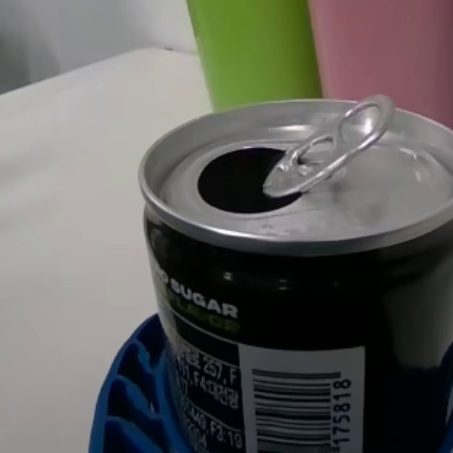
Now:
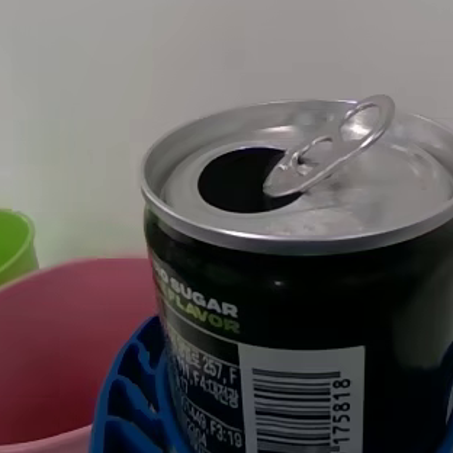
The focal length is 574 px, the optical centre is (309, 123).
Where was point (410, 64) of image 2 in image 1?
out of view
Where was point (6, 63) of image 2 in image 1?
out of view
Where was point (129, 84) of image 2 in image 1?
out of view
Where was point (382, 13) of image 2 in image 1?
out of view
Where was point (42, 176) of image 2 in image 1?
out of view
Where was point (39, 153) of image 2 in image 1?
out of view
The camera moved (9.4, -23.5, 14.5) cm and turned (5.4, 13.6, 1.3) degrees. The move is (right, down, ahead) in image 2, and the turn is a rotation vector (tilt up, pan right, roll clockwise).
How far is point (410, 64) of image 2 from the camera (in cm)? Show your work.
Same point in image 1: out of view, so can't triangulate
Estimated depth ≈ 30.8 cm
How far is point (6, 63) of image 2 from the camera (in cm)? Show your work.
Same point in image 1: out of view, so can't triangulate
Estimated depth ≈ 50.2 cm
